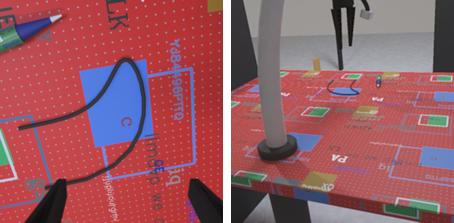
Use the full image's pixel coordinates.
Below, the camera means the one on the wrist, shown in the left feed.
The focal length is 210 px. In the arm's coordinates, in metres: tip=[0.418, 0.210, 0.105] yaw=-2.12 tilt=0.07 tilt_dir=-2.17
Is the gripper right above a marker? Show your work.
Marker: at (4, 39)
Where the gripper would land: (106, 101)
Gap right in the image ≈ -0.094 m
Gap up in the image ≈ 0.066 m
Image right, in the arm's axes = (cos(yaw), sin(yaw)) = (cos(-2.12), sin(-2.12)) = (-0.522, -0.853)
Image up, in the arm's axes = (-sin(yaw), cos(yaw)) = (0.853, -0.522)
Move = gap right * image right + gap up * image up = -0.094 * (-0.522, -0.853) + 0.066 * (0.853, -0.522) = (0.105, 0.046) m
Target = tip + move = (0.418, 0.210) + (0.105, 0.046) = (0.523, 0.256) m
Length of the move = sqrt(0.105^2 + 0.046^2) = 0.115 m
Lined up (within 0.02 m)? 0.115 >= 0.02, so no
